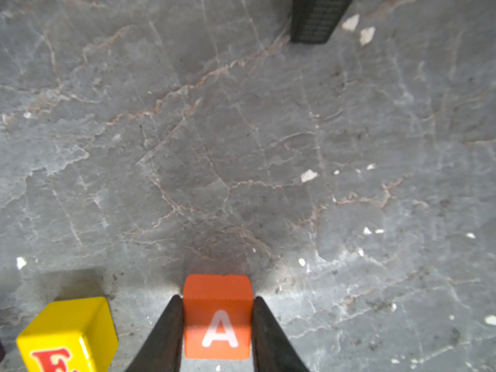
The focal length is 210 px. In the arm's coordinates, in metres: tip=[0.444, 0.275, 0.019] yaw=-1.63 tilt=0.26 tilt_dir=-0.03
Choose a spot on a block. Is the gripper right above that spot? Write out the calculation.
Block: at (68, 341)
Going straight down, the gripper lands at: (221, 304)
Offset right in the image ≈ -0.063 m
Offset up in the image ≈ -0.008 m
Image right, in the arm's axes = (cos(yaw), sin(yaw)) = (cos(-1.63), sin(-1.63)) = (-0.059, -0.998)
Image up, in the arm's axes = (-sin(yaw), cos(yaw)) = (0.998, -0.059)
Move = offset right * image right + offset up * image up = -0.063 * (-0.059, -0.998) + (-0.008) * (0.998, -0.059) = (-0.004, 0.063) m
New position = tip + move = (0.444, 0.275) + (-0.004, 0.063) = (0.440, 0.338) m
Length of the move = sqrt((-0.004)^2 + 0.063^2) = 0.063 m
Lined up (within 0.02 m)? 0.063 >= 0.02, so no
